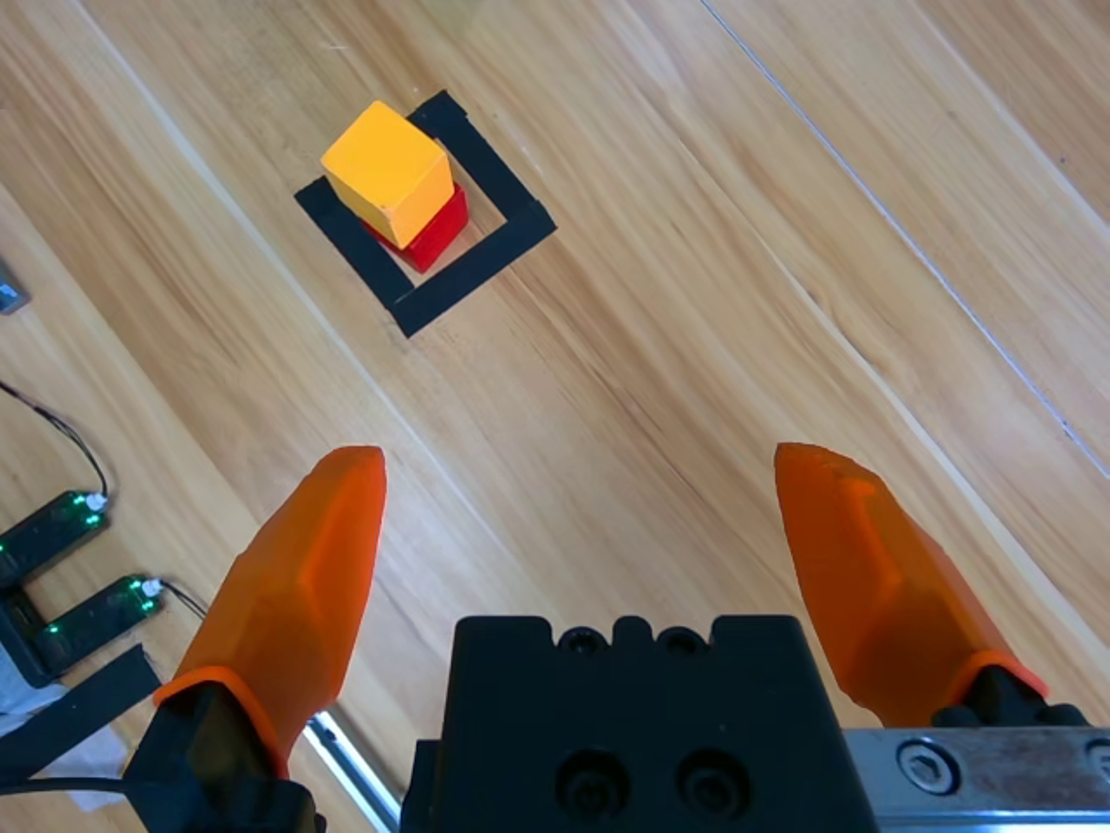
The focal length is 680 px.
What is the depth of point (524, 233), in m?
0.373
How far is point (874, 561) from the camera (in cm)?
10.7
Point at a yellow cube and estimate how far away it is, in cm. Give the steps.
Location: (387, 172)
Edges: (344, 132), (436, 214)
Apparent span = sqrt((436 - 344)^2 + (214 - 132)^2) = 123 px
Real span: about 5.2 cm
Distance from the camera = focal length * real span / apparent span = 680 * 5.2 / 123 = 28.7 cm
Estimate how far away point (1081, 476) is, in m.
0.375
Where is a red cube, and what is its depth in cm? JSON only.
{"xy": [429, 243], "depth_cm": 34.3}
